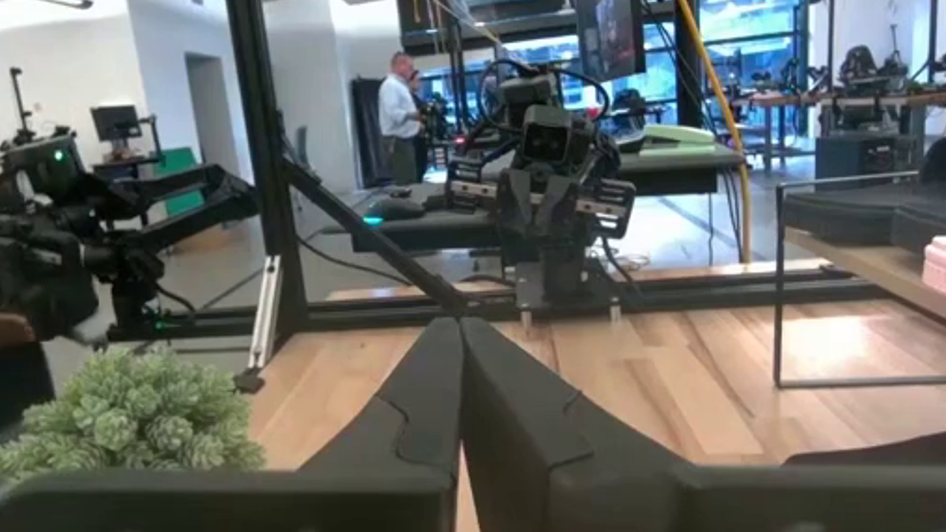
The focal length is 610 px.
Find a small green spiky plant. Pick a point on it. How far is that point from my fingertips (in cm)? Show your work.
Where the fingertips would meet: pixel (467, 336), depth ≈ 10.9 cm
Small green spiky plant: pixel (148, 409), depth ≈ 34.2 cm
Forward = object depth − fingertip depth = 34.2 − 10.9 = 23.3 cm
Right of the fingertips ≈ -15.8 cm
Down from the fingertips ≈ 8.1 cm
Total distance = √(forward² + right² + down²) = √(23.3² + (-15.8)² + 8.1²) = 29.3 cm
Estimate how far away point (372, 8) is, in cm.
484.4
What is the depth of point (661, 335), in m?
0.667
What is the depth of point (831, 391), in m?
0.513
